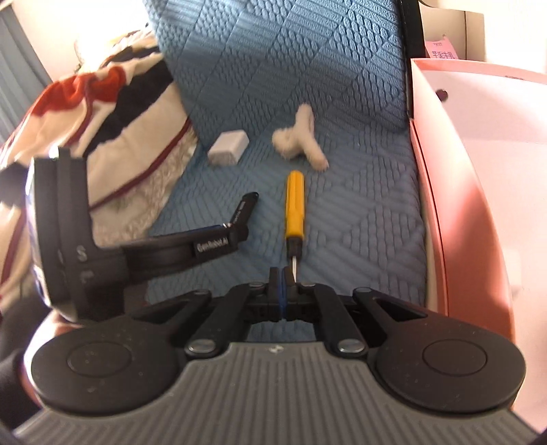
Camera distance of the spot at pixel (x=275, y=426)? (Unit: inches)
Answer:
1.3 inches
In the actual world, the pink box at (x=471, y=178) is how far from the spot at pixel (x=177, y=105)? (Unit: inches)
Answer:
16.8 inches
